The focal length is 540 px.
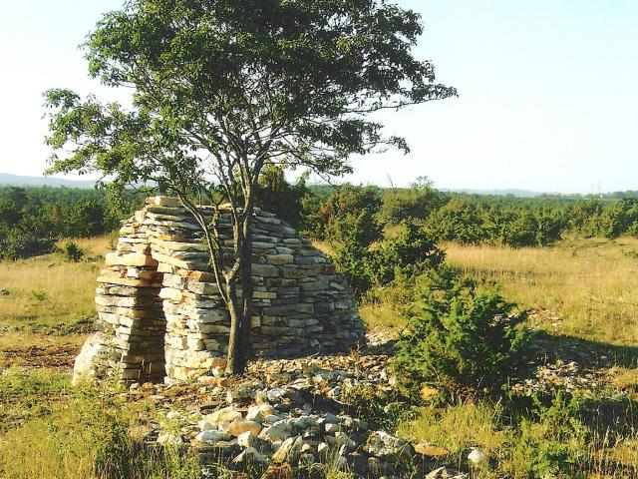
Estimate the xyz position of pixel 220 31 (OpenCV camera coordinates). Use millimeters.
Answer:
(-1180, -2498, 6461)

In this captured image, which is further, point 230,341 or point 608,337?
point 608,337

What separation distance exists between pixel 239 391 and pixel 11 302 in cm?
1219

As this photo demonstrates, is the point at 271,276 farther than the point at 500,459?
Yes

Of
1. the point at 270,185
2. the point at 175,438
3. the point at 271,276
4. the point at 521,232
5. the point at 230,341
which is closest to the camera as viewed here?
the point at 175,438

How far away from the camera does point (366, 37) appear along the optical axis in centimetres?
629

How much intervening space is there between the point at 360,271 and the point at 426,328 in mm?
7091

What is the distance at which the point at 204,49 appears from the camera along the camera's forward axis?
19.4 ft

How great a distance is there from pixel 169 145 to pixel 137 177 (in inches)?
25.0

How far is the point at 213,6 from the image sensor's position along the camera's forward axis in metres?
6.29

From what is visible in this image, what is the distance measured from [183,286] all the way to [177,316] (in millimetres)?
459

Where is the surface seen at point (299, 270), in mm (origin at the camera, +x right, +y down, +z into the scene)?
(-322, 519, 8891)

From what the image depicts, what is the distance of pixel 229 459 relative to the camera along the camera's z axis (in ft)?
13.8

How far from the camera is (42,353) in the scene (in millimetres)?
11047

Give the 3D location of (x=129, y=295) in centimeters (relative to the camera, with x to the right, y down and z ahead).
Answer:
(-318, 94, 901)

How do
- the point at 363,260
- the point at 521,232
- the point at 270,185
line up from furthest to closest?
the point at 521,232 → the point at 270,185 → the point at 363,260

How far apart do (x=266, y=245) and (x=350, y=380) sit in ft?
10.7

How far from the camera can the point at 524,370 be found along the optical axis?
6922 millimetres

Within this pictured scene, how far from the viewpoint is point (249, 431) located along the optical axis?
4.59 meters

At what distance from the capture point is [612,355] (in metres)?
7.93

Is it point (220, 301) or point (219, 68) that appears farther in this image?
point (220, 301)

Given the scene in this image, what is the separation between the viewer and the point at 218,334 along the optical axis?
778cm

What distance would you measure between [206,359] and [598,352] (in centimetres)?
583
